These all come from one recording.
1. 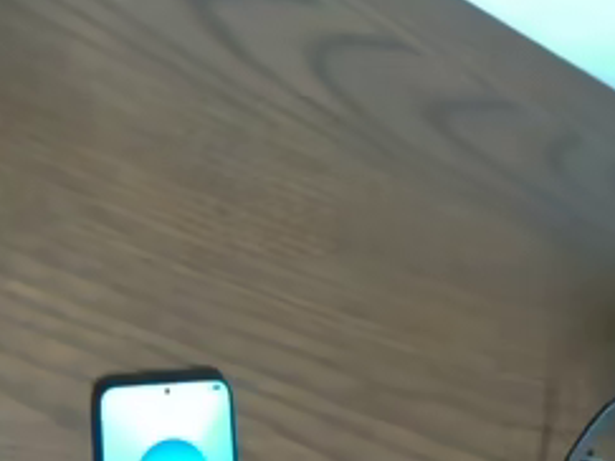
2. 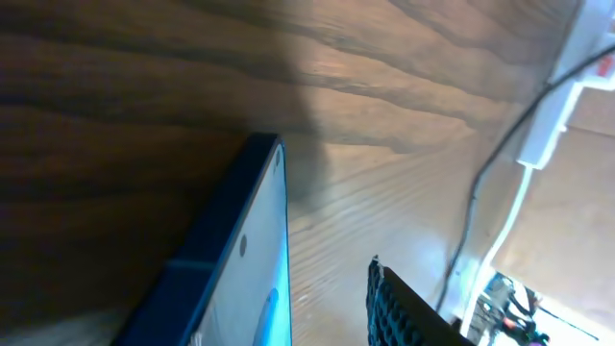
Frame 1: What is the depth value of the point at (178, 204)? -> 427 mm.
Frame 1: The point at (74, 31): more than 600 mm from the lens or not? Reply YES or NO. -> NO.
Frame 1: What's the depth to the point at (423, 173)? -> 561 mm.
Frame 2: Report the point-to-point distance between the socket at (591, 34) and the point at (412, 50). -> 312 mm.
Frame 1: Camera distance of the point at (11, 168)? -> 369 mm.
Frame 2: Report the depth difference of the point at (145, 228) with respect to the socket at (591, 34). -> -234 mm.
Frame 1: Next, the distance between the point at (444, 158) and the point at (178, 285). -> 237 mm.
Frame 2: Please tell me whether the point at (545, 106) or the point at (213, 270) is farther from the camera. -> The point at (545, 106).
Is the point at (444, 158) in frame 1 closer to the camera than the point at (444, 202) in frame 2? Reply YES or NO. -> NO.
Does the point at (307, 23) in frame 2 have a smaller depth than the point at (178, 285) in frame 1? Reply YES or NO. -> YES.
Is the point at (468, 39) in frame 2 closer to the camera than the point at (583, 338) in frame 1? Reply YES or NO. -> YES.
